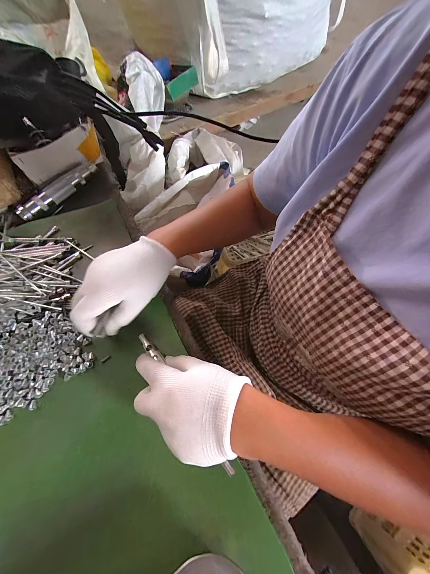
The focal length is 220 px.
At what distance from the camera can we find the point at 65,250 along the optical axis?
1.050 ft

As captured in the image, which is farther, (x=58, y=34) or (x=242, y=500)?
(x=58, y=34)

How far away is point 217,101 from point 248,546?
4.840 ft

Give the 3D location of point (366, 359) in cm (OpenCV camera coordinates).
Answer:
(13.1, 6.3, 18.7)

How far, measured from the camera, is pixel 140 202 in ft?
1.904

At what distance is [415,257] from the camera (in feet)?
0.542

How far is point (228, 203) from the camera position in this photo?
334 millimetres

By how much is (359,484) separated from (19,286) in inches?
17.48

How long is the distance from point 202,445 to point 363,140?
28.3 centimetres

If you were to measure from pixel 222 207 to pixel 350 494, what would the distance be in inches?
13.91

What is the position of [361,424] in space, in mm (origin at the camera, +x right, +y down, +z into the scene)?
(149, 140, 220)

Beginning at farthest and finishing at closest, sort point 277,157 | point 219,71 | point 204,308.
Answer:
1. point 219,71
2. point 204,308
3. point 277,157

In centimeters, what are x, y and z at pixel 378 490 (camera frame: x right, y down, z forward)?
(14.9, 18.5, 19.7)

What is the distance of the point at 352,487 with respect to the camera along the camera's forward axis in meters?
0.196

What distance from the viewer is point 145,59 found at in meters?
0.782

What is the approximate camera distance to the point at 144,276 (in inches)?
9.73

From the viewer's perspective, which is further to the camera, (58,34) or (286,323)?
(58,34)

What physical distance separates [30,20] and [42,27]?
28 millimetres

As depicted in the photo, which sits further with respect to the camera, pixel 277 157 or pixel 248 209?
pixel 248 209

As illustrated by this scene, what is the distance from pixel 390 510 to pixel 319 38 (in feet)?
5.789

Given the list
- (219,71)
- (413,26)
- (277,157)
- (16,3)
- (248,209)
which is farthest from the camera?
(219,71)

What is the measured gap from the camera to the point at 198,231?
12.18 inches

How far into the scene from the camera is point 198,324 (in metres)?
0.404
